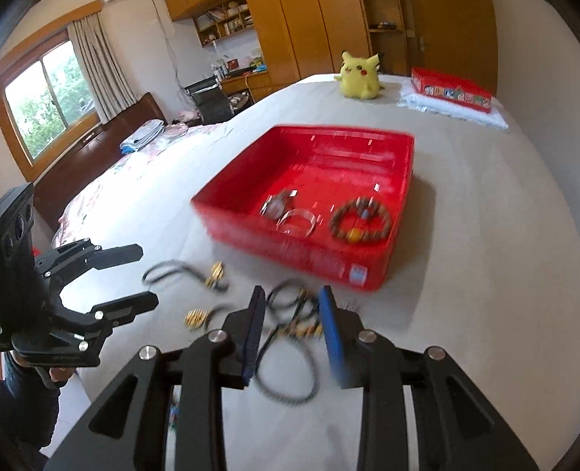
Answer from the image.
Estimate the camera's range to the point at (475, 129). Report lengths in m. Digits only.
0.4
Depth of the point at (174, 147) from the viewer in m? Digits only.
1.7
Can you tell how far the point at (312, 50) is from the camera in m? Digits only.
1.7
How far does the point at (345, 44) lie from the point of view of this shot in m? Digits only.
1.5
distance from camera to the point at (110, 190) in m? Digits only.
1.5
Estimate the true distance between the point at (312, 50) and the point at (475, 129). Report lengths in m. Digits only.
1.9
